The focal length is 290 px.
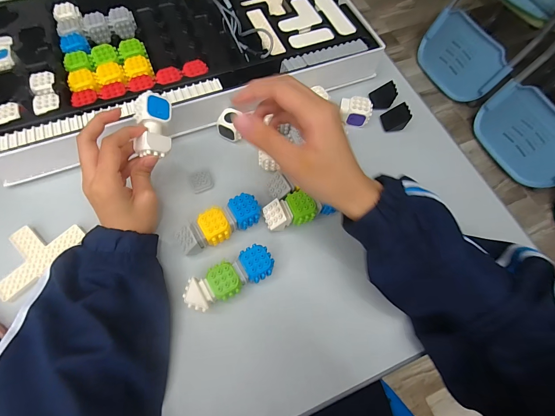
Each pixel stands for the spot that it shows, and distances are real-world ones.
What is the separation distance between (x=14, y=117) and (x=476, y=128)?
4.846 feet

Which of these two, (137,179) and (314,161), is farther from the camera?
(137,179)

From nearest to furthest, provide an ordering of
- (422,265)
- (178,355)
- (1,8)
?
1. (422,265)
2. (178,355)
3. (1,8)

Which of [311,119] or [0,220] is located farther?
[0,220]

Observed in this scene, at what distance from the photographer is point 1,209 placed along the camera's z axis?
348 mm

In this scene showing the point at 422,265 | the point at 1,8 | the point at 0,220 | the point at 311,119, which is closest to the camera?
the point at 311,119

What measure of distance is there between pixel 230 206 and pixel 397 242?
18.1 centimetres

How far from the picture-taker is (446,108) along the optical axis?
1337mm

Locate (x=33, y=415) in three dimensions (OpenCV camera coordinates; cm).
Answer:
(-19.2, 16.3, 21.3)

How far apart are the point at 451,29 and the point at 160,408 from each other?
5.329ft

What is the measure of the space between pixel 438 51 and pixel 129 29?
1.36 meters

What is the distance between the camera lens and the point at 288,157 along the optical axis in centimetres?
23.6

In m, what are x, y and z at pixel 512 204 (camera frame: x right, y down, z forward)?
(0.925, -0.011, 1.183)

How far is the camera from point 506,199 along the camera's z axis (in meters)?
1.19

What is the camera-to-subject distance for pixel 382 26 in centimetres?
153.9

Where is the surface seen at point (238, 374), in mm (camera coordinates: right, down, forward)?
(-43, 180, 304)

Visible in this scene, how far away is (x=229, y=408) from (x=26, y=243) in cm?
29.5

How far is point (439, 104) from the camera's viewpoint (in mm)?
1350

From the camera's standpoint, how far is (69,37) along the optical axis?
40.8cm

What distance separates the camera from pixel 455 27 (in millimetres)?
1263

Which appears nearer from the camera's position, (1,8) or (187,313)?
(187,313)

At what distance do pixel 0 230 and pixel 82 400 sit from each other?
0.25 metres

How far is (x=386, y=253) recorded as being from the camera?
0.27 m
